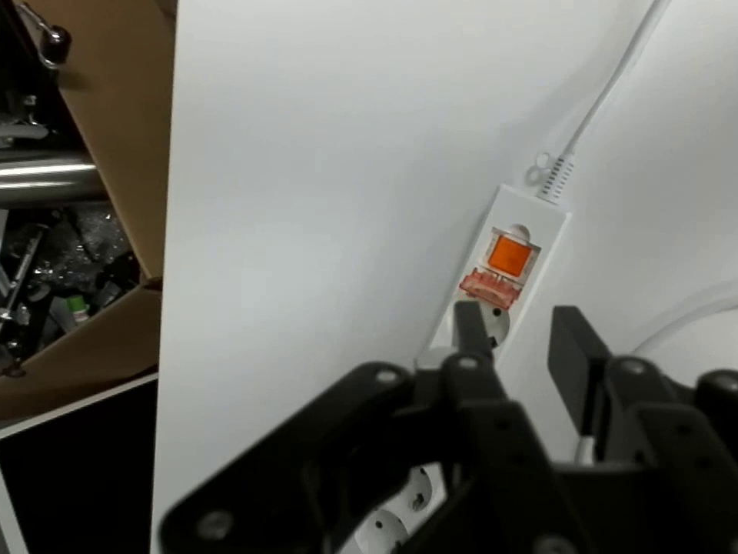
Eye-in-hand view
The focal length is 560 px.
Q: How far back from the lens is pixel (633, 38)? Measure in millimetres.
A: 334
Q: The switch @ (509, 255) or pixel (135, 326), which one's closer?
A: switch @ (509, 255)
Q: what's the real distance pixel (475, 476) to the switch @ (509, 255)
Measure in millimetres.
A: 284
Q: Please tell me whether pixel (475, 476) or pixel (299, 270) is farther from the camera.
A: pixel (299, 270)
Q: Camera distance of pixel (307, 212)? Measure in millimetres.
A: 433
